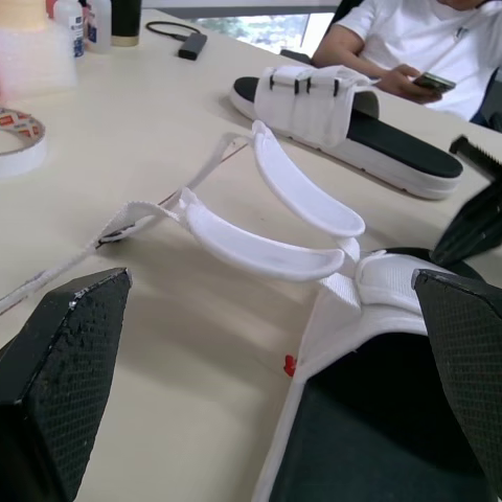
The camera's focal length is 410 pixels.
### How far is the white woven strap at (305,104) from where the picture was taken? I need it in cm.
40.8 cm.

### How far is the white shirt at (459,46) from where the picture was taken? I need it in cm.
105.1 cm.

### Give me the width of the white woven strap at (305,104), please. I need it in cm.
7.3 cm.

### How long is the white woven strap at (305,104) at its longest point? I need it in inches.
5.2 in.

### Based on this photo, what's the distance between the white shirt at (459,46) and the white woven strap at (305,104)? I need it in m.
0.907 m.

